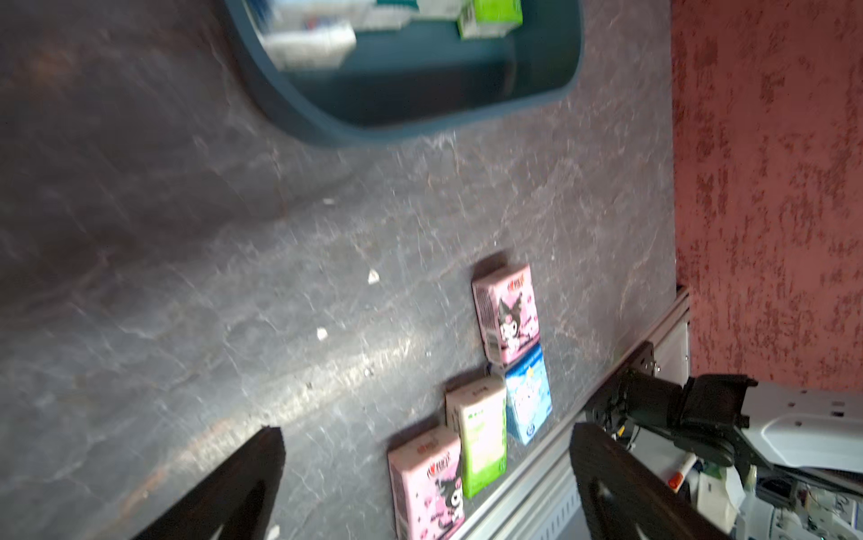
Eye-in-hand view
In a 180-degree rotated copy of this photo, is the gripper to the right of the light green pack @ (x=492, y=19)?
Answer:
yes
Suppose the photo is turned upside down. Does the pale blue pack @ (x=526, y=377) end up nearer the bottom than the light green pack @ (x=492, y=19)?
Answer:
no
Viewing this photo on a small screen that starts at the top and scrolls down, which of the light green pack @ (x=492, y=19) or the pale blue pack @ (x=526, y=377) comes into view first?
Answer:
the light green pack
